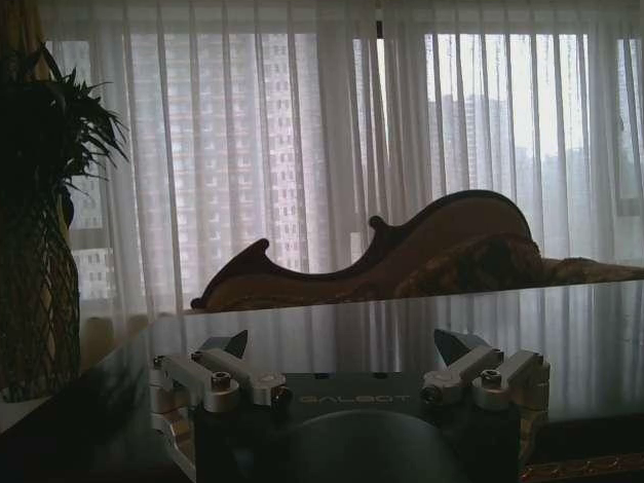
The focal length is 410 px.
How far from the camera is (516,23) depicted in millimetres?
2641

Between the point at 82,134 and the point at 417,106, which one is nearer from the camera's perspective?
the point at 82,134

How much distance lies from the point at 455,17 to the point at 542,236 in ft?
5.04

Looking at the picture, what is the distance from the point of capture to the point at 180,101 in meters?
2.38

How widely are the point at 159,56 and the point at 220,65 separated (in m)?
0.35

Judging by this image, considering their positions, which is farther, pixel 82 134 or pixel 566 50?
pixel 566 50

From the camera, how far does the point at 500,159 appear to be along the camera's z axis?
8.723ft

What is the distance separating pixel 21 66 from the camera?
1523 millimetres

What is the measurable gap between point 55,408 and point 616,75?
3502 millimetres

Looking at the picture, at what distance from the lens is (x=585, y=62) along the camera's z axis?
269.9 cm

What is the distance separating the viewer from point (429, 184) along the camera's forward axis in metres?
2.61

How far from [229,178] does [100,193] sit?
2.490ft

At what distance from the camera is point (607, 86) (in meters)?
2.72

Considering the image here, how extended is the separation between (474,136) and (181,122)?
183.8cm

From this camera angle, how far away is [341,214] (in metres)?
2.52

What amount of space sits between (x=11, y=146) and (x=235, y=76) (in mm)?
1268

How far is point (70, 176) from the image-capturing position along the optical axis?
5.700 feet

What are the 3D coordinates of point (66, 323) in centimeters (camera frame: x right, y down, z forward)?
(-114.8, 36.6, 179.3)

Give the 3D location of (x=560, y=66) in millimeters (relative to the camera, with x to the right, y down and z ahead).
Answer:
(1583, -1166, 2678)

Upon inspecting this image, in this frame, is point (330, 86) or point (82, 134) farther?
point (330, 86)

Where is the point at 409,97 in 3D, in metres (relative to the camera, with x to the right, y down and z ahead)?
(0.555, -0.920, 2.579)
